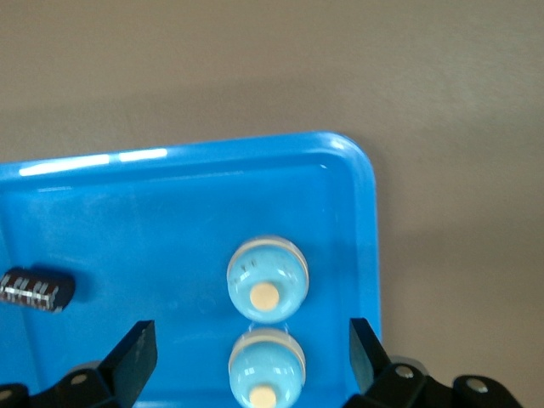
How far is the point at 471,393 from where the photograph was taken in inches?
3.61

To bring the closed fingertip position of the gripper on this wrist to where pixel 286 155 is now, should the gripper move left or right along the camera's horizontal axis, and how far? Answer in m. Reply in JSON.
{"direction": "right", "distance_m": 0.019}

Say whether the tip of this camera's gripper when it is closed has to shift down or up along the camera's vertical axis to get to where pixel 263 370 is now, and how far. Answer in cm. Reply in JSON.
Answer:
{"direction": "down", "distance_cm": 6.4}

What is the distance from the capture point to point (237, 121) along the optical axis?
0.822ft

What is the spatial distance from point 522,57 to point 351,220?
0.165m

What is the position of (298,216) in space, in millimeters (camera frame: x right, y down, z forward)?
(19, 9, 257)

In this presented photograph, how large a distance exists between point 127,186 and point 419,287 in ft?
0.815

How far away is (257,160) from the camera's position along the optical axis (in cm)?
23.0

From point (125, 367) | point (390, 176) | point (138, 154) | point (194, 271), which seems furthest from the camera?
point (194, 271)

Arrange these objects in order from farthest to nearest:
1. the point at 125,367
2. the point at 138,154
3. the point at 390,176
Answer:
the point at 390,176 > the point at 138,154 > the point at 125,367

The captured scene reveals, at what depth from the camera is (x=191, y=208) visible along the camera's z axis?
0.864 feet

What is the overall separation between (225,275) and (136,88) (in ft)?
0.536

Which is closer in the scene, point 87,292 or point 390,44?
point 390,44

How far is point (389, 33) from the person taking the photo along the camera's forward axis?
232 millimetres

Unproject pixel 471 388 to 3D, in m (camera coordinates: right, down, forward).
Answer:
(0.057, 0.053, 0.094)

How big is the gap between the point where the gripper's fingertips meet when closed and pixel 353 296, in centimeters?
10.6

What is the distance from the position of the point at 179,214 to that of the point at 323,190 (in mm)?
116

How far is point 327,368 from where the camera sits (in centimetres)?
27.7

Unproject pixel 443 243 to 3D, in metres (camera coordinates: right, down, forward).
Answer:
(0.131, 0.030, 0.254)

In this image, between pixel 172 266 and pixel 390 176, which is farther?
pixel 172 266

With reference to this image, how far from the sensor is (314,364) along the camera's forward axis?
0.278 metres

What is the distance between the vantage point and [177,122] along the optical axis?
0.255 m

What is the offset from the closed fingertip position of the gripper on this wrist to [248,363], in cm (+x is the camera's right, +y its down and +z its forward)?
(-0.9, 6.2, 8.7)

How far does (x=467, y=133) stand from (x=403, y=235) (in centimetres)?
8.8

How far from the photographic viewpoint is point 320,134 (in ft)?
0.707

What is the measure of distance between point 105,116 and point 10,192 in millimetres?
106
